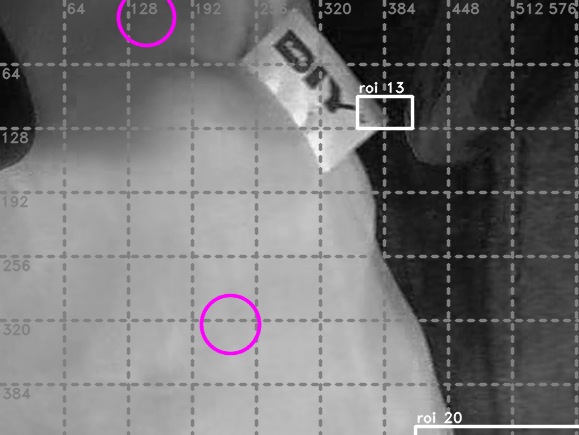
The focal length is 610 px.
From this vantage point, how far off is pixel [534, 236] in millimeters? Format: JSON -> {"answer_mm": 145}
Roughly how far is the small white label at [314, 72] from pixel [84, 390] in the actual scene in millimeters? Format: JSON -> {"answer_mm": 79}
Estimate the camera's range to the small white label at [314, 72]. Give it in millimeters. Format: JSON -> {"answer_mm": 109}
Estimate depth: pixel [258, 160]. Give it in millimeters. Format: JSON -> {"answer_mm": 106}
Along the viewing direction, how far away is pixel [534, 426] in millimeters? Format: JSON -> {"answer_mm": 162}
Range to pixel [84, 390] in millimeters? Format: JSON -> {"answer_mm": 126}
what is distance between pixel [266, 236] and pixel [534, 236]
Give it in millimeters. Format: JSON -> {"answer_mm": 70}
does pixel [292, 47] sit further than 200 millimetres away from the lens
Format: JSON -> {"answer": false}
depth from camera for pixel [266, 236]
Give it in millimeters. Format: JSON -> {"answer_mm": 112}
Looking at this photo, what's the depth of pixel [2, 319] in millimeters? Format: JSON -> {"answer_mm": 124}
